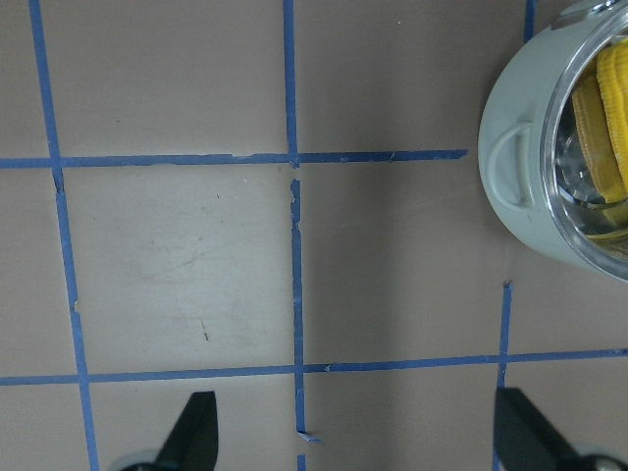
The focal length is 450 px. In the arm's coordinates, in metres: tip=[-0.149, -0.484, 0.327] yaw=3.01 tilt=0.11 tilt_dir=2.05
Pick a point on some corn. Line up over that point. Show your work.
Corn: pixel (594, 137)
Going straight down, the gripper lands at: (308, 230)
Gap right in the image ≈ 0.282 m
Gap up in the image ≈ 0.096 m
Image right, in the arm's axes = (cos(yaw), sin(yaw)) = (cos(3.01), sin(3.01)) = (-0.991, 0.131)
Image up, in the arm's axes = (-sin(yaw), cos(yaw)) = (-0.131, -0.991)
Move = gap right × image right + gap up × image up = 0.282 × (-0.991, 0.131) + 0.096 × (-0.131, -0.991) = (-0.292, -0.058) m
Goal = tip + move = (-0.149, -0.484) + (-0.292, -0.058) = (-0.441, -0.542) m
Length of the move = √((-0.292)² + (-0.058)²) = 0.298 m
Lined up already (within 0.02 m)? 0.298 ≥ 0.02, so no
